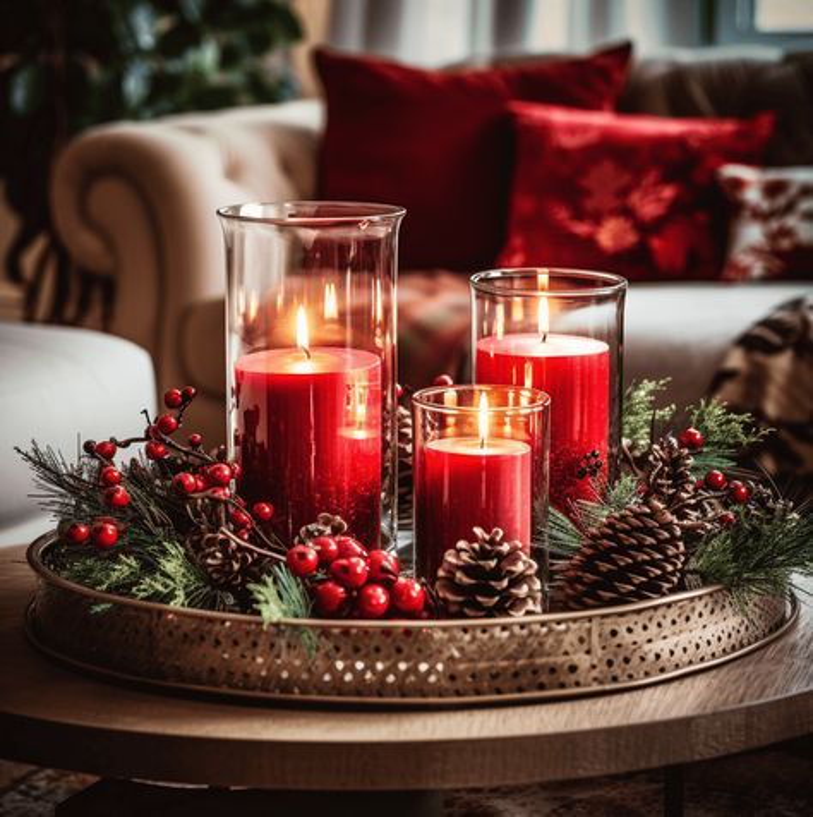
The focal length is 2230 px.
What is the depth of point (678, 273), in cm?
272.2
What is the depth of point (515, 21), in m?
3.763
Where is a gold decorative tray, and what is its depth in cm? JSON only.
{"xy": [393, 647], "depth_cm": 114.9}
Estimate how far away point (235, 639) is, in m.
1.163
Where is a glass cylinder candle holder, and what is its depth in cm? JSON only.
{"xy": [314, 359], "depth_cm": 128.8}
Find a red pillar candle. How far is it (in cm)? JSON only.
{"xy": [311, 435], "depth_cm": 126.8}
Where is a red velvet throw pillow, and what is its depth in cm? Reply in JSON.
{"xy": [443, 141], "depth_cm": 283.3}
